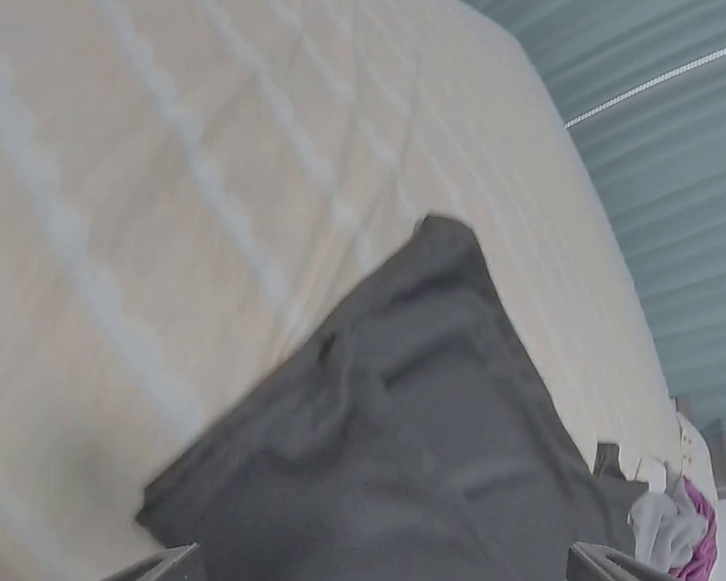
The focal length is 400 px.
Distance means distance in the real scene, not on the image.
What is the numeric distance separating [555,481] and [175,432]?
1.154 feet

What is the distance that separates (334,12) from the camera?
0.36 m

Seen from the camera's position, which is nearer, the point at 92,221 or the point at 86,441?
the point at 86,441

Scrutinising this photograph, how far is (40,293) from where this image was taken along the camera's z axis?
128 mm

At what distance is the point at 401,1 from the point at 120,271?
1.828ft

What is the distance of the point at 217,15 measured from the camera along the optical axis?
245mm

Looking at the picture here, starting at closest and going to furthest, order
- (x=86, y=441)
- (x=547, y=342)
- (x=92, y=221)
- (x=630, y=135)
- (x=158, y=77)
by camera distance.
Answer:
(x=86, y=441)
(x=92, y=221)
(x=158, y=77)
(x=547, y=342)
(x=630, y=135)

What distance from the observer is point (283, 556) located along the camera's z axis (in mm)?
143

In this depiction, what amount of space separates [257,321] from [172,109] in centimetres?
12.1

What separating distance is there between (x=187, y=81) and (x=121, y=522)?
8.67 inches

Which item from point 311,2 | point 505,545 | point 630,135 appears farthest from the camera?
point 630,135

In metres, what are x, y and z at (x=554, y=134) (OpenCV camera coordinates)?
(0.479, -0.414, 0.936)

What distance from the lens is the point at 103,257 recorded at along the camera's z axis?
14.9 centimetres

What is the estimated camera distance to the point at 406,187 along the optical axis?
1.054 feet

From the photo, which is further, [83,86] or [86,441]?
[83,86]

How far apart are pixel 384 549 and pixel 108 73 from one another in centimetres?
28.1

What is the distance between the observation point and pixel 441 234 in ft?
0.99

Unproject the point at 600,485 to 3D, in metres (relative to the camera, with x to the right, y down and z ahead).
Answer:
(0.290, 0.229, 0.393)

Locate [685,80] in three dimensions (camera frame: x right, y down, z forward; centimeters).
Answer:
(109.5, -79.0, 108.0)

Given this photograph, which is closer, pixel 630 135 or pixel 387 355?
pixel 387 355

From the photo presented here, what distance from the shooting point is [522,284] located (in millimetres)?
429

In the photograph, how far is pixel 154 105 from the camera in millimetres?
187

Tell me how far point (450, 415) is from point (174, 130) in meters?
0.24
